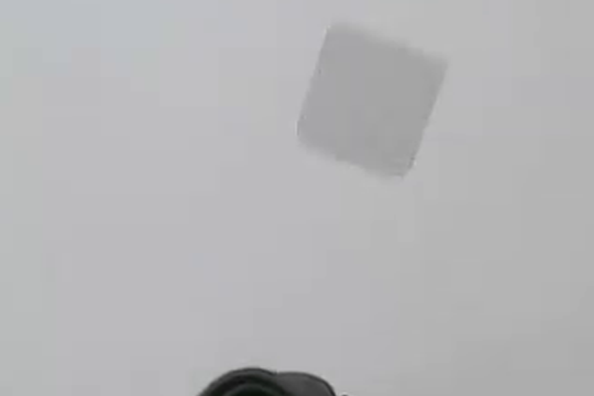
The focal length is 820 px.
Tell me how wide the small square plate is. ~5.8 cm
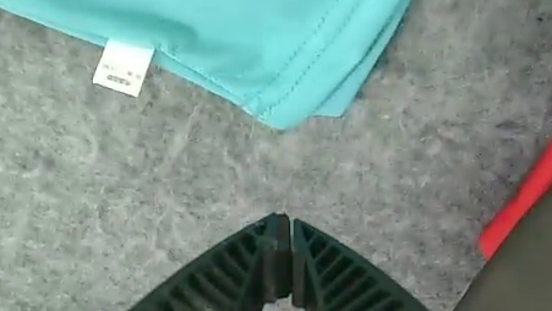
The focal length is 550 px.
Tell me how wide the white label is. ~1.6 cm
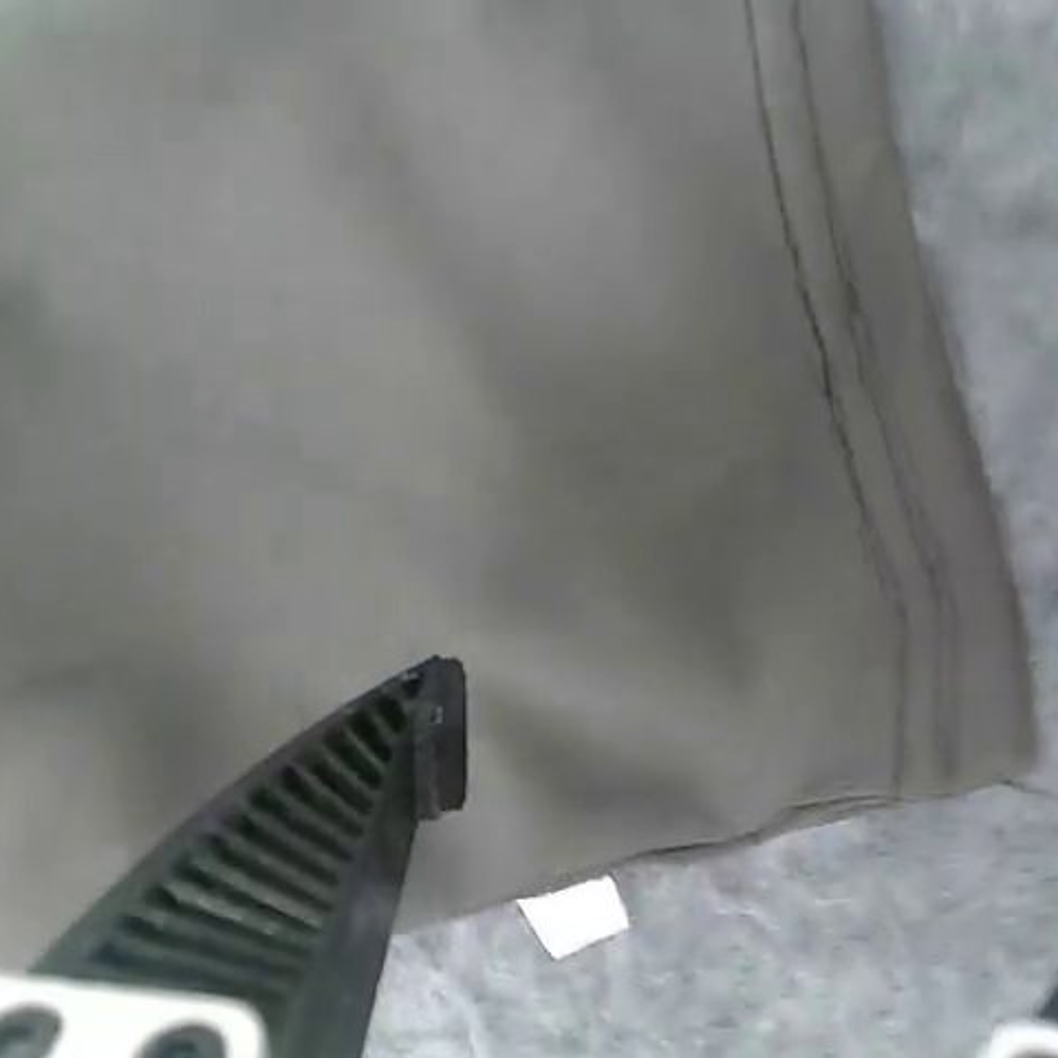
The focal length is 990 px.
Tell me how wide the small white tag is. ~1.1 cm
